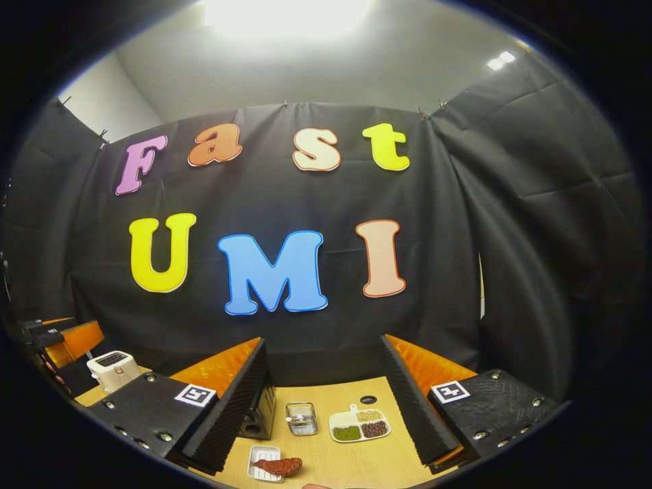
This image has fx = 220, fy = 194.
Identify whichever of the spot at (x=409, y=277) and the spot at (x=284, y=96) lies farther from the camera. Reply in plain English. The spot at (x=284, y=96) is the more distant one.
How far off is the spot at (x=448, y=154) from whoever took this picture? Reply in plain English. Roughly 76.5 cm.
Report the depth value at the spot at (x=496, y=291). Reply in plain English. About 53.2 cm from the camera.
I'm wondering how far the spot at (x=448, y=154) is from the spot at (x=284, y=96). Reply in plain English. ~88.7 cm
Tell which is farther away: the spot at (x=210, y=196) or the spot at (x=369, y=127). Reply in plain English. The spot at (x=369, y=127) is the more distant one.
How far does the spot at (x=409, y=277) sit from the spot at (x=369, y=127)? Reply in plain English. Looks like 74.6 cm.
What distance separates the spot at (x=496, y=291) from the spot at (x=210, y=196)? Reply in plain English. It comes to 104.7 cm.
